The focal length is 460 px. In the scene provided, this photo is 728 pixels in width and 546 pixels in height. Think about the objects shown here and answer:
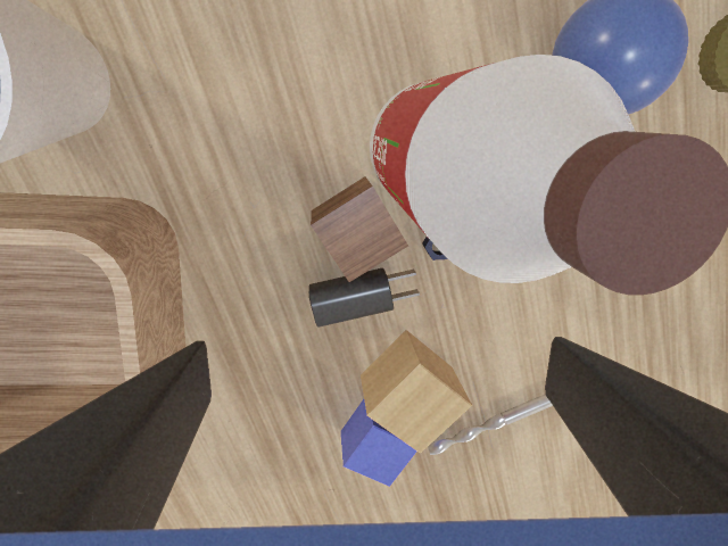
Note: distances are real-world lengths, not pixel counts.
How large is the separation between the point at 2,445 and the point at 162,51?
0.680 feet

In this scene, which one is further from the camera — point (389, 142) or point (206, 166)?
point (206, 166)

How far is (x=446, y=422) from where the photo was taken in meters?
0.263

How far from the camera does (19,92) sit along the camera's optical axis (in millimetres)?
142

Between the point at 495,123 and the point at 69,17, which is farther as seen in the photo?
the point at 69,17

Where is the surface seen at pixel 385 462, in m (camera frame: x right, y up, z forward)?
(0.013, -0.115, 0.279)

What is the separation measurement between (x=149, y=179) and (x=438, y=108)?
0.577ft

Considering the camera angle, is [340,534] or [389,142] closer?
[340,534]

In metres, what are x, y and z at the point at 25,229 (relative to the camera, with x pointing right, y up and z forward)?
(-0.131, 0.017, 0.178)

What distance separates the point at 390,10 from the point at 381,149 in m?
0.080

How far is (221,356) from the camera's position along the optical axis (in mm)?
282

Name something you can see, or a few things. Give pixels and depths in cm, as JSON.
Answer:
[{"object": "charger", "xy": [355, 296], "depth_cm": 25.1}, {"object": "bottle", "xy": [509, 160], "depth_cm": 10.7}, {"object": "ball", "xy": [628, 46], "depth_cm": 19.3}, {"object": "block", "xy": [357, 229], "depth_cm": 22.7}]

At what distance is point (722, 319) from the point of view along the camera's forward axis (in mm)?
309

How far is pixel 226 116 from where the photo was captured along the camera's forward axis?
237 millimetres

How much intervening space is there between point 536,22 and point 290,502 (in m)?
0.335

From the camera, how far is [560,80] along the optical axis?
0.376ft

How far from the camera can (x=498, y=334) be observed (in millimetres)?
296

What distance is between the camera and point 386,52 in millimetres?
234
